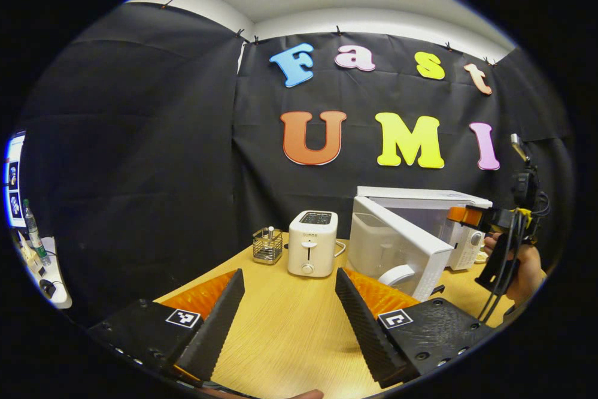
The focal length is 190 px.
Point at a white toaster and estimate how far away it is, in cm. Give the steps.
Position in the image: (313, 224)
Endpoints: (288, 241), (334, 245)
Apparent size = sqrt((334 - 288)**2 + (245 - 241)**2) = 46 px
Physical size ~ 11.2 cm
Distance = focal length * physical size / apparent size = 190 * 11.2 / 46 = 46.3 cm
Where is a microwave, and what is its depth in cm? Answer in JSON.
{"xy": [409, 242], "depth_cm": 17.3}
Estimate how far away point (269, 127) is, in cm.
88.1
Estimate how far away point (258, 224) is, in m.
0.933
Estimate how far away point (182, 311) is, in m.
0.064
